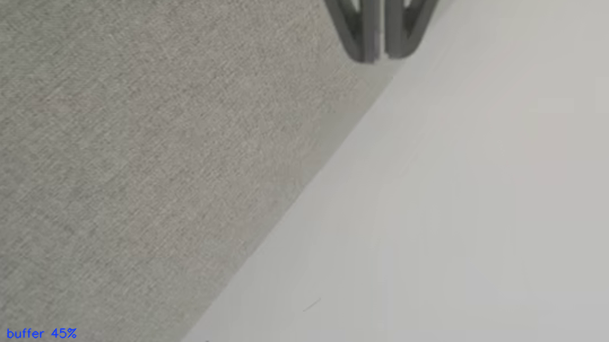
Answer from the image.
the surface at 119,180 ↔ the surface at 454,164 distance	44cm
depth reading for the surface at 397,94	66cm
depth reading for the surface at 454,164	62cm
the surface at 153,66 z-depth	23cm
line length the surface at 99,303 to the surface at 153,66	12cm
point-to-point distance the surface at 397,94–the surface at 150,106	46cm
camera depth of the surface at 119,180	25cm
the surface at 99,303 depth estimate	29cm
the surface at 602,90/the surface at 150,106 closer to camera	the surface at 150,106
